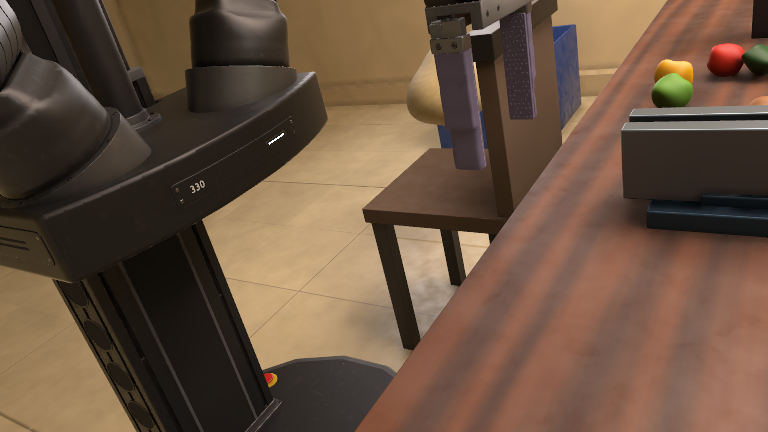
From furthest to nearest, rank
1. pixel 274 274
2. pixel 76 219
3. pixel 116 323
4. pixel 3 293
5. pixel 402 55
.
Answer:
pixel 402 55 → pixel 3 293 → pixel 274 274 → pixel 116 323 → pixel 76 219

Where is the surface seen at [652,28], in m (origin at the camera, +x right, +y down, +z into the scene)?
(0.501, -0.350, 1.105)

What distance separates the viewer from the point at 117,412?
5.634 feet

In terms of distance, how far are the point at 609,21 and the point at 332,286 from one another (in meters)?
2.09

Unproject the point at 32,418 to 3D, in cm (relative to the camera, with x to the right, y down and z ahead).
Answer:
(-105.4, 60.7, 177.8)

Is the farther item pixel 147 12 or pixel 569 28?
pixel 147 12

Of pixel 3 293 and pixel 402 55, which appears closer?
pixel 3 293

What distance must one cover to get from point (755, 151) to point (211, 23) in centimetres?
64.5

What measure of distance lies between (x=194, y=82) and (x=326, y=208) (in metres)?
1.86

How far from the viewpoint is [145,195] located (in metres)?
0.63

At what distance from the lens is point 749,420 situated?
0.33m

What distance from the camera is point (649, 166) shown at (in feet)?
1.68

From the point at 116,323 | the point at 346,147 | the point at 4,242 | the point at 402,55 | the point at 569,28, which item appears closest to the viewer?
the point at 4,242

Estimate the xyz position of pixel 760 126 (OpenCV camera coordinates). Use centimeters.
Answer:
(29.1, -6.9, 45.8)

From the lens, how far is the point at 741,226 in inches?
18.81

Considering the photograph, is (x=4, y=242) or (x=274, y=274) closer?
(x=4, y=242)

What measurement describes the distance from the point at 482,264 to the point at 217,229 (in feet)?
7.71

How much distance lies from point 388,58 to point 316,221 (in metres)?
1.69

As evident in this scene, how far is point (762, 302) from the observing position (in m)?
0.41

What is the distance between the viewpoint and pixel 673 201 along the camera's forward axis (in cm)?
51.7

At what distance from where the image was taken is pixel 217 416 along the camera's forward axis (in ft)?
3.59

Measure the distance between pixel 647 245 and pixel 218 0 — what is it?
61.6cm

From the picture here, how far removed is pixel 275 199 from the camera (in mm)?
2885
